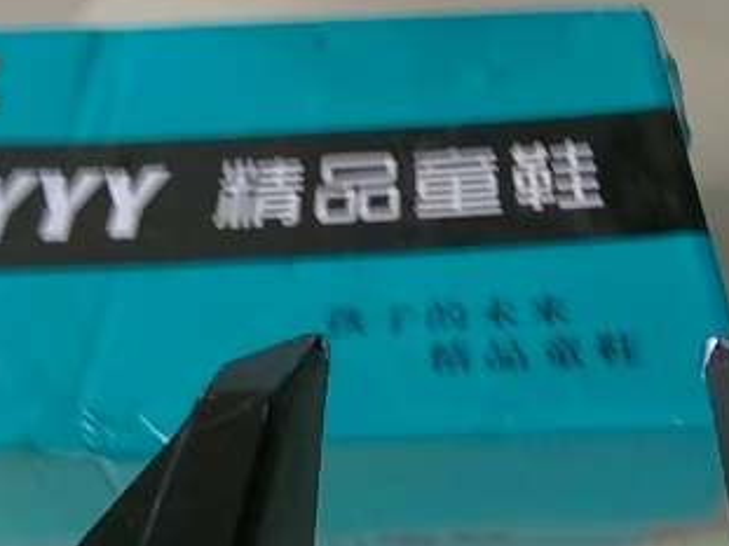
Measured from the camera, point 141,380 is 16.8 centimeters away.
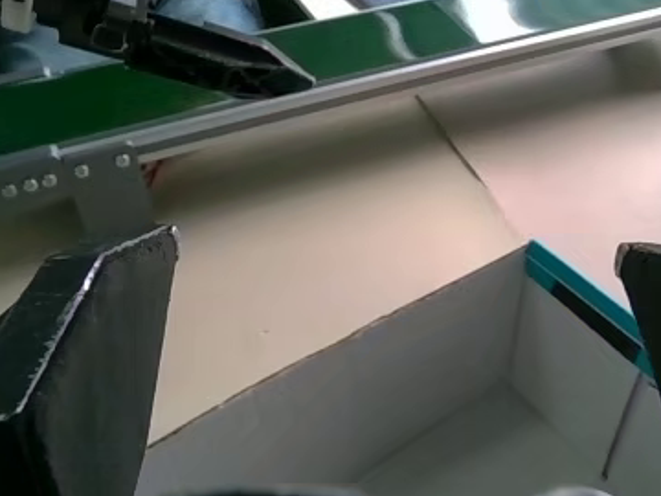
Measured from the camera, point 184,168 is 48.8 centimeters away.
